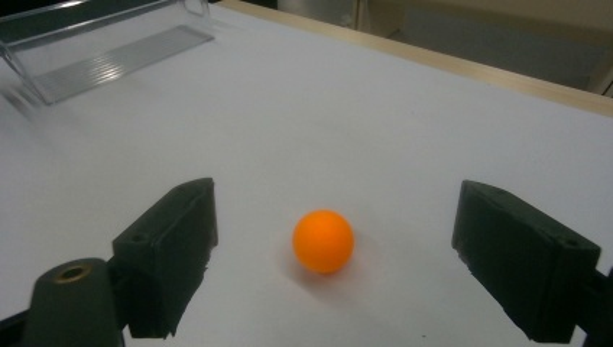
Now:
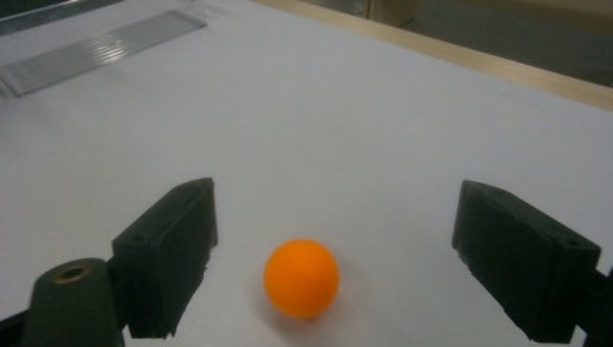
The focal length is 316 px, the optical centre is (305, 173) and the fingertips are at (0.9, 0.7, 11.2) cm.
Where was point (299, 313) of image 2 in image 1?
[321, 267]
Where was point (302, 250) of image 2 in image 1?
[323, 219]
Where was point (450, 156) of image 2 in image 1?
[445, 154]
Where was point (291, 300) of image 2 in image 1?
[315, 256]
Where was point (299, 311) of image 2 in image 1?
[322, 266]
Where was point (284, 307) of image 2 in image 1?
[308, 262]
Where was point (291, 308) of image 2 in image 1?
[314, 263]
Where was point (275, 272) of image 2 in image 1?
[302, 235]
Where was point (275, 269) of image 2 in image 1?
[302, 233]
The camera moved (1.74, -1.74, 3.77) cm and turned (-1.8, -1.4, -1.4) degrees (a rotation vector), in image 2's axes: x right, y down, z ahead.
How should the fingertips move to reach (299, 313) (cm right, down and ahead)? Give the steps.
Same point in image 1: (321, 267)
Lens distortion: small
With the camera's turn undone = (321, 267) rotated by (1.8, 1.4, 1.4) degrees = (326, 257)
Parallax in y = 257 - 313 = -56 px
Pixels from centre = 257 - 173 = 84 px
Depth = (focal length * move down - pixels from centre * move ahead) / parallax = (316 * (-1.74) - 84 * 3.77) / (-56) = (-549.84 - 316.68) / (-56) = -866.52 / (-56) = 15.5 cm
Right of the camera = (x - centre x) * depth / focal length = (299 - 305) * 15.5 / 316 = -0.3 cm
Down from the camera = (y - centre y) * depth / focal length = (313 - 173) * 15.5 / 316 = 6.9 cm
From the fingertips = (right, down, depth) - fingertips = (-0.3, 6.9, 15.5) - (0.9, 0.7, 11.2) = (-1.2, 6.2, 4.3) cm
Between the fingers? no
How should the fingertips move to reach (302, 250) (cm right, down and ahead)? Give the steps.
Same point in image 1: (323, 219)
Lens distortion: small
With the camera's turn undone = (323, 219) rotated by (1.8, 1.4, 1.4) degrees = (330, 209)
Parallax in y = 209 - 250 = -41 px
Pixels from centre = 209 - 173 = 36 px
Depth = (focal length * move down - pixels from centre * move ahead) / parallax = (316 * (-1.74) - 36 * 3.77) / (-41) = (-549.84 - 135.72) / (-41) = -685.56 / (-41) = 16.7 cm
Right of the camera = (x - centre x) * depth / focal length = (302 - 305) * 16.7 / 316 = -0.2 cm
Down from the camera = (y - centre y) * depth / focal length = (250 - 173) * 16.7 / 316 = 4.1 cm
From the fingertips = (right, down, depth) - fingertips = (-0.2, 4.1, 16.7) - (0.9, 0.7, 11.2) = (-1.1, 3.4, 5.5) cm
Between the fingers? no
